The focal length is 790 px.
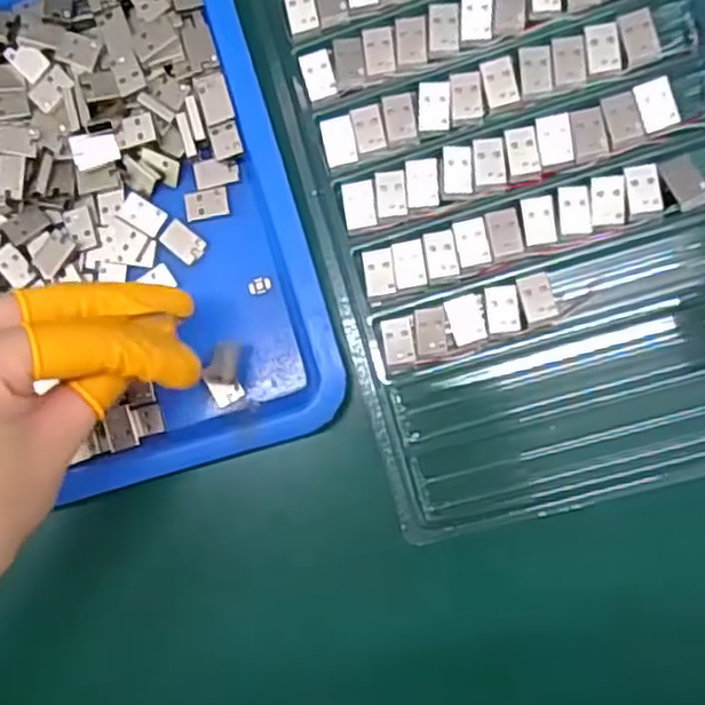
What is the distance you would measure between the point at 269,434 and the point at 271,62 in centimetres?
15.4

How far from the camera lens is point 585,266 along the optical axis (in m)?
0.32

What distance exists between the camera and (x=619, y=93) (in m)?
0.32

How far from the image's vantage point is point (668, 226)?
31.6 cm

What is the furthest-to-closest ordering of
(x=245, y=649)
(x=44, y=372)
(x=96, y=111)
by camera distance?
(x=245, y=649) → (x=96, y=111) → (x=44, y=372)

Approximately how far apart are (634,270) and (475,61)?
10.2cm

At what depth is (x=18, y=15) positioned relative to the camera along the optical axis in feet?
1.02

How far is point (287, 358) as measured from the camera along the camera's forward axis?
32.5 centimetres

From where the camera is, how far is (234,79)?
30.8 centimetres

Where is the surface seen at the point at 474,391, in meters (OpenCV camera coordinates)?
(0.047, 0.016, 0.320)

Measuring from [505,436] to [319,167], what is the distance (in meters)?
0.13

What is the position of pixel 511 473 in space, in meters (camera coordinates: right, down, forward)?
(0.061, 0.048, 0.320)

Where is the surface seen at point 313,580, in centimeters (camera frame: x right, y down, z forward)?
(-2.0, 11.0, 37.4)

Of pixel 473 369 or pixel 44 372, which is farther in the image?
pixel 473 369

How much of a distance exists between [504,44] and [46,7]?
0.602 feet

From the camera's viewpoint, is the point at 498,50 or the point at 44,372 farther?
the point at 498,50

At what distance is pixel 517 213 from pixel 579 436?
9.0cm

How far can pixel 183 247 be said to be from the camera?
1.058ft

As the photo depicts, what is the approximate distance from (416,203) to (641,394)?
0.11 m

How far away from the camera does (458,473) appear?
0.32 meters

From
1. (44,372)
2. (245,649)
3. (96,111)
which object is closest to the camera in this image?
(44,372)

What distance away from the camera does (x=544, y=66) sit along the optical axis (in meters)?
0.32

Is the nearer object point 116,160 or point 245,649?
point 116,160
